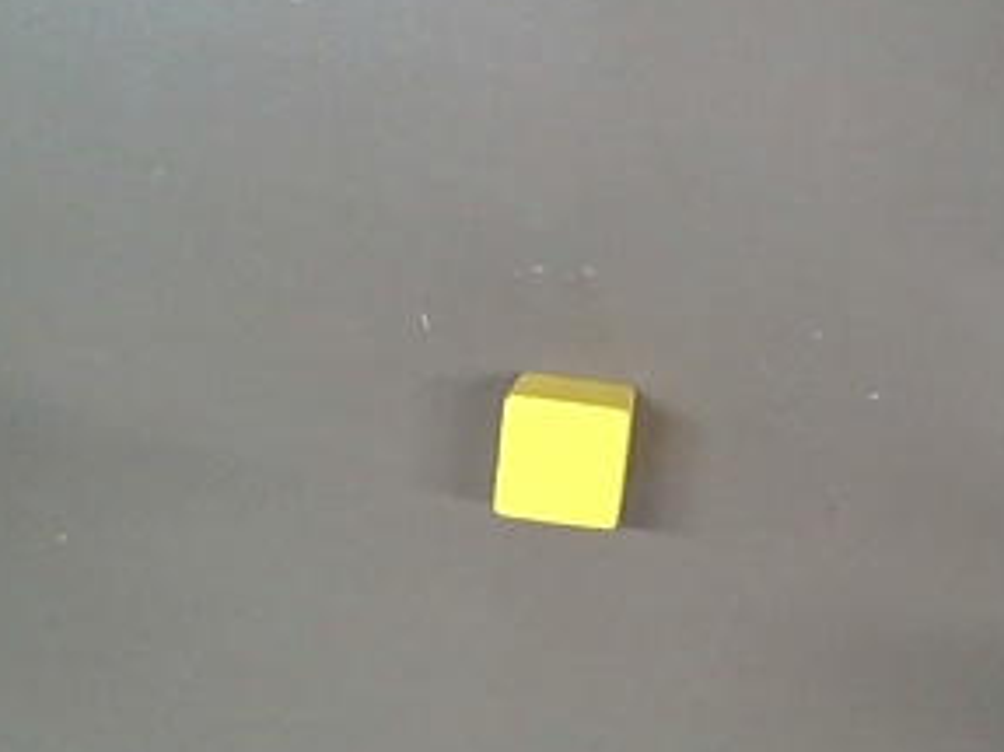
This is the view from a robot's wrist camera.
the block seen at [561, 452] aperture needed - 2.1 inches
